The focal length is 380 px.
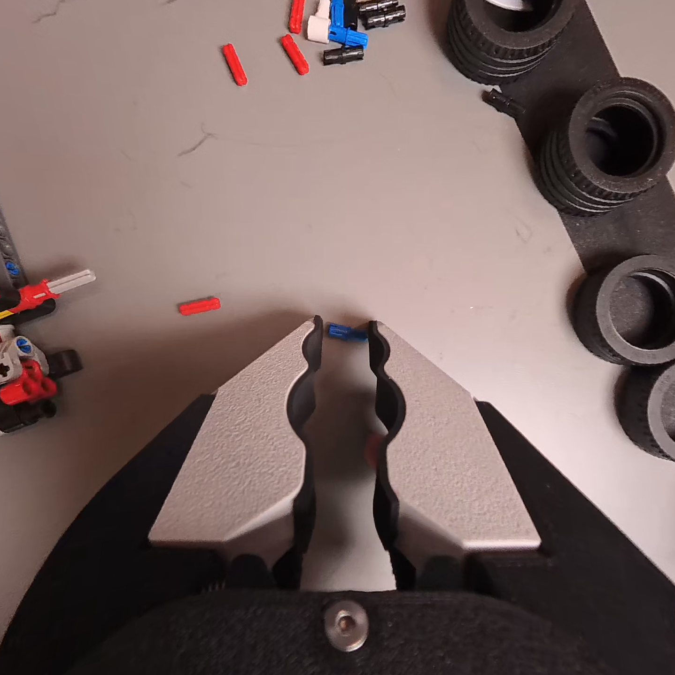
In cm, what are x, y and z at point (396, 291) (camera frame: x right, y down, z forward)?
(2.4, -1.8, 15.7)

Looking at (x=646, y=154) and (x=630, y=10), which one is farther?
(x=630, y=10)

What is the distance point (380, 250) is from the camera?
15.8 cm

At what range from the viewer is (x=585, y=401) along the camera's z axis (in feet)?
0.50

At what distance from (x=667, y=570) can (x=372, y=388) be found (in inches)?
5.70

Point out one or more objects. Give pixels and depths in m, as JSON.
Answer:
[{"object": "small blue pin", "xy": [347, 332], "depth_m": 0.153}, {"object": "red pin", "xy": [199, 306], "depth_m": 0.153}]

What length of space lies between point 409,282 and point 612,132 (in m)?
0.10

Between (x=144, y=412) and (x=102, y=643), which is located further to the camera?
(x=144, y=412)

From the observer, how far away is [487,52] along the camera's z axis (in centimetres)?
14.3

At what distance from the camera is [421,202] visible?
15.9 cm

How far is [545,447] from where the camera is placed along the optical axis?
0.15m

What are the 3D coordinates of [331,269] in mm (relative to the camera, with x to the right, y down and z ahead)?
(-2, -27, 158)

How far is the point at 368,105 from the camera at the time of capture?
16.1 cm

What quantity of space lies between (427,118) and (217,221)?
3.78 inches

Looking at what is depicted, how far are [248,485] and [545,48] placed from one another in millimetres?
177

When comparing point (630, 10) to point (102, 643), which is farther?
point (630, 10)

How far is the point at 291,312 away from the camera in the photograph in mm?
157

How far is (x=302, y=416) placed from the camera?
0.10 metres
